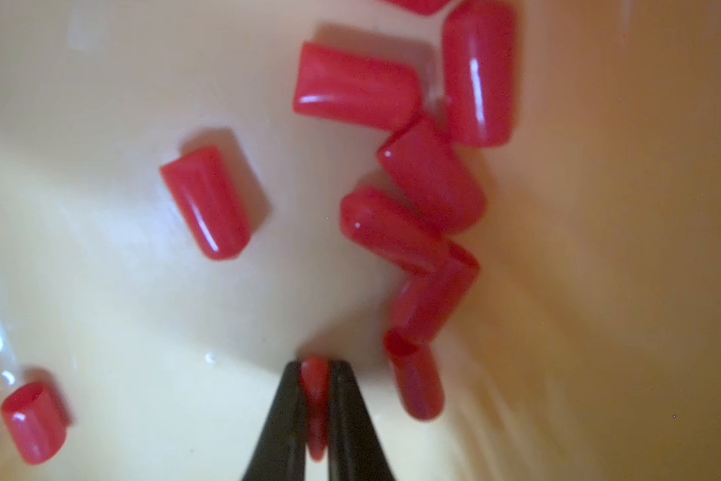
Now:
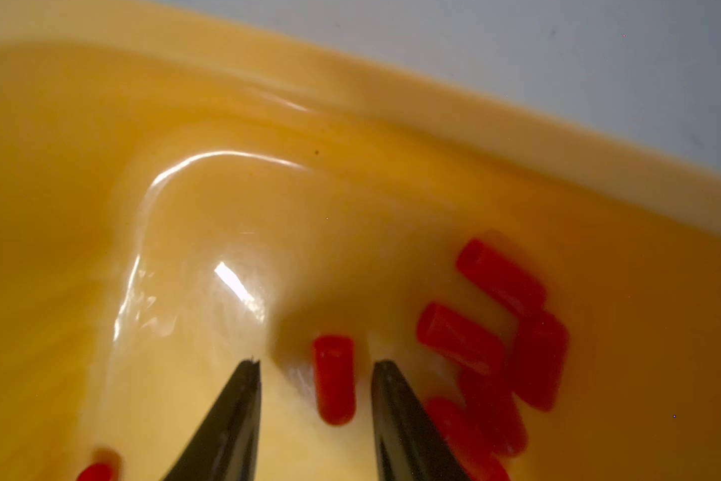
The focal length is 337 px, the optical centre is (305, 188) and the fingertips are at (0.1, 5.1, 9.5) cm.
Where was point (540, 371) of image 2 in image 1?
[487, 91]
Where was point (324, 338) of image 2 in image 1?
[181, 151]
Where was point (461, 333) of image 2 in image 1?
[353, 79]
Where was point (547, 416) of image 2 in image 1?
[504, 148]
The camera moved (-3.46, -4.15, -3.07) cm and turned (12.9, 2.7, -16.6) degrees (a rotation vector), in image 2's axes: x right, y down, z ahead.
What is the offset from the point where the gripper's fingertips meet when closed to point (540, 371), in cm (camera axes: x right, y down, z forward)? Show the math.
Match in image 1: (487, 91)
Lens distortion: small, but non-square pixels can throw off triangulation
Depth: about 9.5 cm
Right of the camera: about 6.6 cm
Down from the camera: about 4.8 cm
Offset = (right, down, depth) - fingertips = (6.6, 4.8, 9.5) - (0.1, 5.1, 9.5) = (6.5, -0.3, 0.0) cm
Would closing now pinch that exact spot? no
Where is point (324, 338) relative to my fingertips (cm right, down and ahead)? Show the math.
Match in image 1: (181, 151)
Lens distortion: small
Corrected for the turn = (181, 151) rotated by (-12.9, -2.7, 16.6) degrees = (169, 190)
Parallax in x = 169 - 324 = -155 px
Pixels from centre = 169 - 305 = -136 px
Depth = (focal length * move right - pixels from centre * move ahead) / parallax = (337 * (-3.46) - (-136) * (-3.07)) / (-155) = (-1166.02 - 417.52) / (-155) = -1583.54 / (-155) = 10.2 cm
Right of the camera: about 0.6 cm
Down from the camera: about 4.3 cm
Offset = (right, down, depth) - fingertips = (0.6, 4.3, 10.2) - (0.1, 5.1, 9.5) = (0.5, -0.8, 0.7) cm
Would closing now pinch that exact spot? maybe
